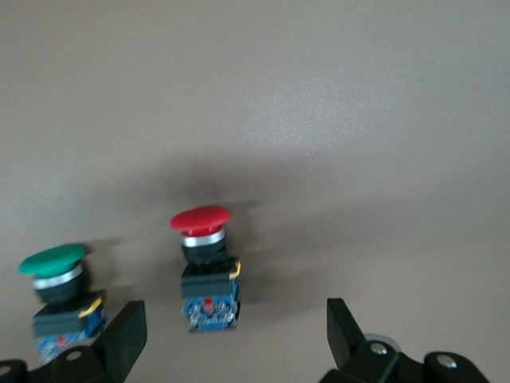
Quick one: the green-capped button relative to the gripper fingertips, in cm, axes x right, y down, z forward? -12.7, -1.3, 4.1
